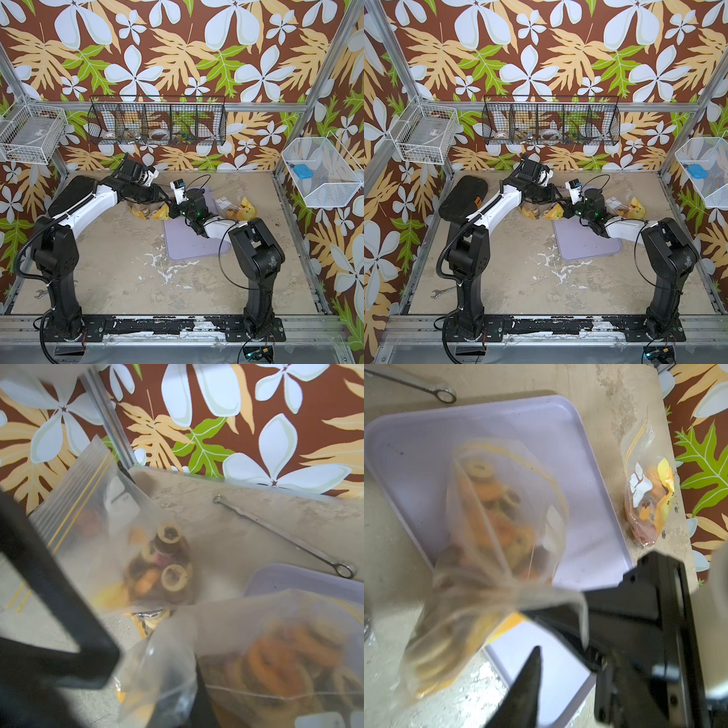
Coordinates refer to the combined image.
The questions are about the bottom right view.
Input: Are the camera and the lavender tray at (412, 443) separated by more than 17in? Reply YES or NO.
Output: NO
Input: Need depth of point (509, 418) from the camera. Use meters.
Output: about 0.267m
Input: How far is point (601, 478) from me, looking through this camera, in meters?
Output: about 0.335m
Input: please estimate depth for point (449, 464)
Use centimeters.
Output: about 23.2cm
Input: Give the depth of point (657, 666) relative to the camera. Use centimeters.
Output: about 9.3cm
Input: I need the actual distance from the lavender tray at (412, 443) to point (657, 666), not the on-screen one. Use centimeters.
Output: about 26.4cm
